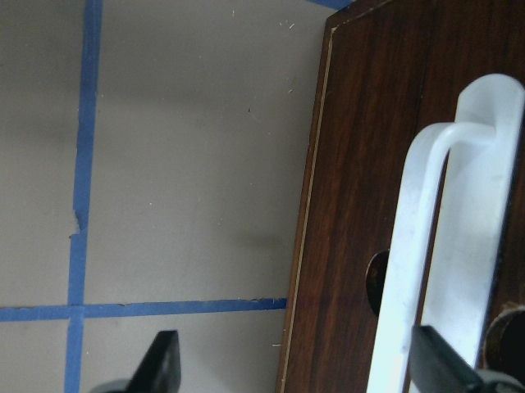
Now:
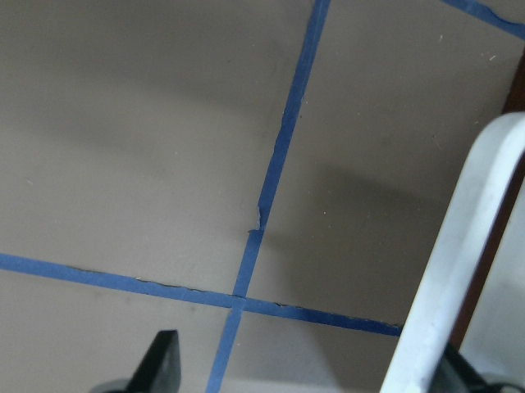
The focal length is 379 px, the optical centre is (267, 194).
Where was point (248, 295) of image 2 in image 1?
[85, 302]
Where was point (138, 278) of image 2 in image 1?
out of view
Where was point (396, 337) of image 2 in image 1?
[260, 311]
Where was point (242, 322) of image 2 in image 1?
[86, 330]
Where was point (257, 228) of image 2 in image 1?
[78, 231]
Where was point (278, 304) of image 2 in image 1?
[122, 305]
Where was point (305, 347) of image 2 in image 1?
hidden
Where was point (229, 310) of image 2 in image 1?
[68, 321]
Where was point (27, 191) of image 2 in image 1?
out of view
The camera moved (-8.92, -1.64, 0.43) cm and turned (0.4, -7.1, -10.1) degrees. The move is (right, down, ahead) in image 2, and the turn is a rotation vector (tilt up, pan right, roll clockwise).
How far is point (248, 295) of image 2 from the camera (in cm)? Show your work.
Same point in image 1: (85, 302)
Lens distortion: small
Without the rotation = (85, 302) rotated by (-0.4, 7.1, 10.1) degrees = (124, 271)
Disparity in x = 124 - 248 = -124 px
Pixels from centre = 124 - 267 = -143 px
Depth = (focal length * move right - pixels from centre * move ahead) / disparity = (379 * (-8.92) - (-143) * 0.43) / (-124) = (-3380.68 - (-61.49)) / (-124) = -3319.19 / (-124) = 26.8 cm
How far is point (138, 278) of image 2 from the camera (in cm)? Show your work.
Same point in image 1: out of view, so can't triangulate
Depth ≈ 24.9 cm
